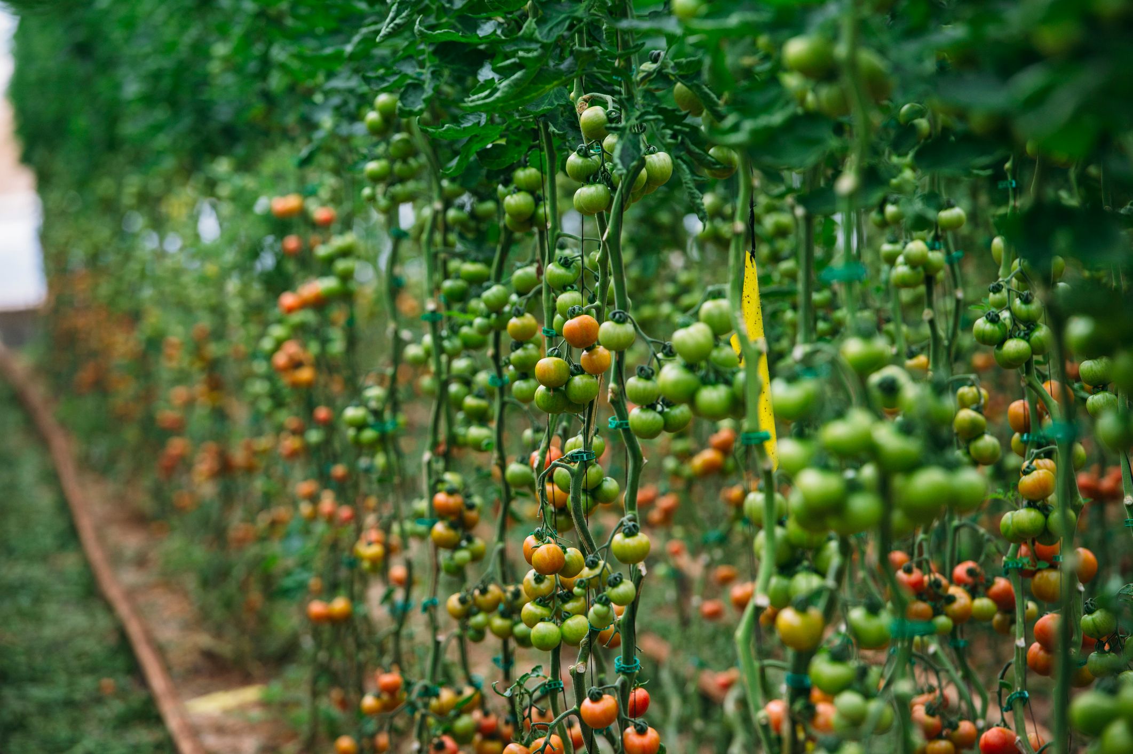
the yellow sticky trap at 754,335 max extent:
24.0 cm.
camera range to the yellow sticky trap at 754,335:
119.6 cm.
